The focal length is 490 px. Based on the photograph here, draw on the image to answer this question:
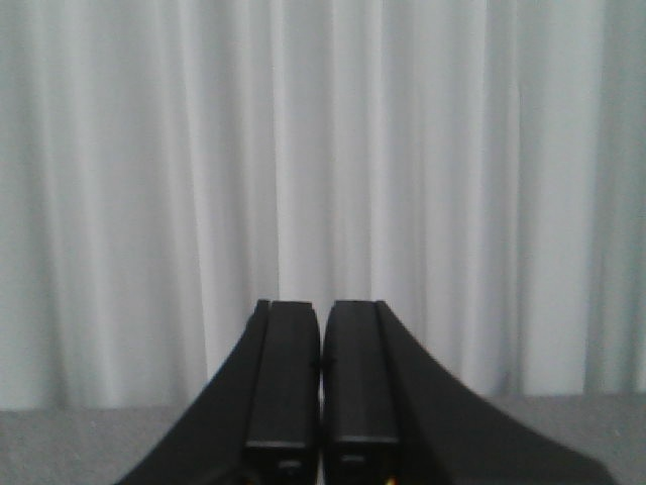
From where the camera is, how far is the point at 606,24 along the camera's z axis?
0.667 meters

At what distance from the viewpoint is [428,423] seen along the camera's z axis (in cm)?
6.9

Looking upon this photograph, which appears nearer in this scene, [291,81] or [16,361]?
[291,81]

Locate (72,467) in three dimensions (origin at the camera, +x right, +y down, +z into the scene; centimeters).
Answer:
(-32.4, 31.8, 64.2)

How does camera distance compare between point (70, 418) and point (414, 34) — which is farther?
point (70, 418)

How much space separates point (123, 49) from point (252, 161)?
9.13 inches

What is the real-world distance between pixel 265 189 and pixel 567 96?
432mm

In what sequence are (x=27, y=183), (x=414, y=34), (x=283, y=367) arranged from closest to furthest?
(x=283, y=367)
(x=414, y=34)
(x=27, y=183)

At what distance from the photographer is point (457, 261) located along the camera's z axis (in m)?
0.716

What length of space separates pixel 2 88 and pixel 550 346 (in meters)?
0.866

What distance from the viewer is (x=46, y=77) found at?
698mm

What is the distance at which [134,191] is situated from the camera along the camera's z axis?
72.7cm

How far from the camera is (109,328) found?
765 mm

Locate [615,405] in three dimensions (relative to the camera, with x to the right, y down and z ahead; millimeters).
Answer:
(420, 267, 718)

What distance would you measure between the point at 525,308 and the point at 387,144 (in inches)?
12.83

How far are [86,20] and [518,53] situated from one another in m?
0.590

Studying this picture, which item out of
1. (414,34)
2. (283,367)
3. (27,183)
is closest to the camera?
(283,367)

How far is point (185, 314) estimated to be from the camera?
0.780m

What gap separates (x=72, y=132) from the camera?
708 mm

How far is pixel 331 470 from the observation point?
7.6cm

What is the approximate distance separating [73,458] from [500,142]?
2.347 ft

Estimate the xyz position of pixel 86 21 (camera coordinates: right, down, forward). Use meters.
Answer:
(-0.324, -0.270, 0.681)

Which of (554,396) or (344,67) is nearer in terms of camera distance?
(344,67)
